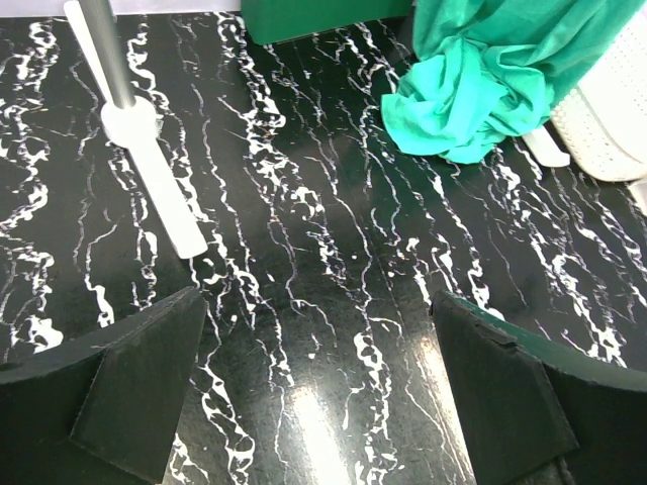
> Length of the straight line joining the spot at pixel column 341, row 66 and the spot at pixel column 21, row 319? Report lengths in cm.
The distance is about 50.7 cm.
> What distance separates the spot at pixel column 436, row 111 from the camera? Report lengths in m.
About 0.538 m.
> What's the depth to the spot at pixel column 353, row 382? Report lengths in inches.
Roughly 16.3 in from the viewpoint.
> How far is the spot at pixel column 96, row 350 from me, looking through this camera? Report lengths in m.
I'd estimate 0.087 m.
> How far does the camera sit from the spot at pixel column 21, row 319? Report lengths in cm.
It's roughly 36.5 cm from the lens.
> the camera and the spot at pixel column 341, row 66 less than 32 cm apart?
No.
